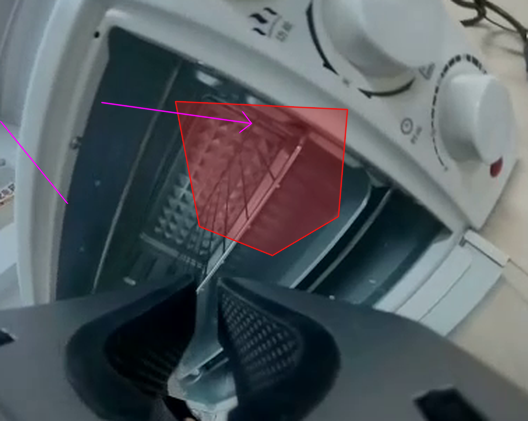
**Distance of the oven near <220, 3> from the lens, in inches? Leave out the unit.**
1.8

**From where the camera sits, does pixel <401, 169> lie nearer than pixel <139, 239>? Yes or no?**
yes

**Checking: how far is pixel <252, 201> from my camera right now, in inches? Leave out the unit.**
13.4

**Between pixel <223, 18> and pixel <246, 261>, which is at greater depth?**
pixel <246, 261>

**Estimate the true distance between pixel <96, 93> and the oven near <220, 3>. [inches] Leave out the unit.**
2.6

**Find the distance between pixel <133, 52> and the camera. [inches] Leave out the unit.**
2.7

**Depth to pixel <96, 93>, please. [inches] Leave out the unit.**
2.5

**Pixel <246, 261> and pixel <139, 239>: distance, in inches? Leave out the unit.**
8.0

